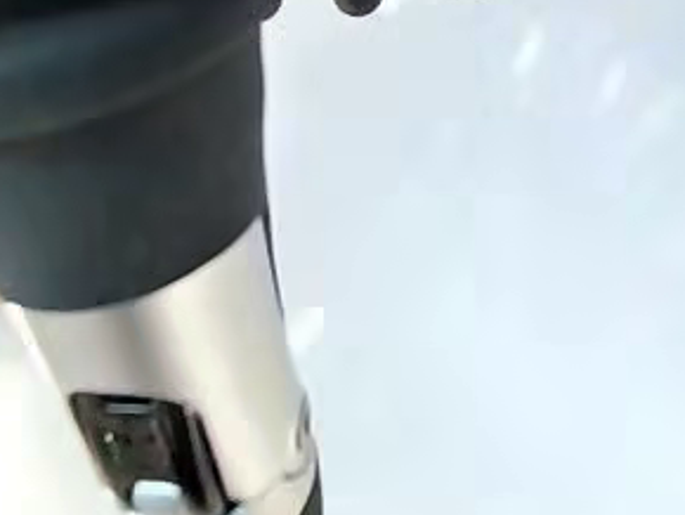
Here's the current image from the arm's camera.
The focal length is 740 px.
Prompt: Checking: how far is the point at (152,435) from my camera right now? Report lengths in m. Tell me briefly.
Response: Looking through the camera, the point at (152,435) is about 0.079 m away.

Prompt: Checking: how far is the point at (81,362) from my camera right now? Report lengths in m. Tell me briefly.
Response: Looking through the camera, the point at (81,362) is about 0.071 m away.

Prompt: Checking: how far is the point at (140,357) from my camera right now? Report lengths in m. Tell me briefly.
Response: Looking through the camera, the point at (140,357) is about 0.072 m away.

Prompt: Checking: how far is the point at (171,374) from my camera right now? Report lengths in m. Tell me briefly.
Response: Looking through the camera, the point at (171,374) is about 0.074 m away.

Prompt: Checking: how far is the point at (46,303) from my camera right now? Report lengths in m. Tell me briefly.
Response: Looking through the camera, the point at (46,303) is about 0.066 m away.

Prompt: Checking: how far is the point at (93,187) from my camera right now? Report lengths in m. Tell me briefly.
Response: Looking through the camera, the point at (93,187) is about 0.061 m away.

